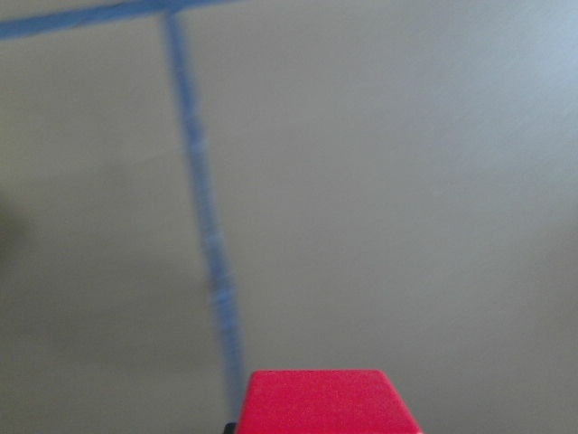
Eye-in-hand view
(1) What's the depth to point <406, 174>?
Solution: ~25.1 cm
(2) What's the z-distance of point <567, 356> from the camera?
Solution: ~27.2 cm
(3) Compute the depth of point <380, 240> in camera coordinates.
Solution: ~25.4 cm
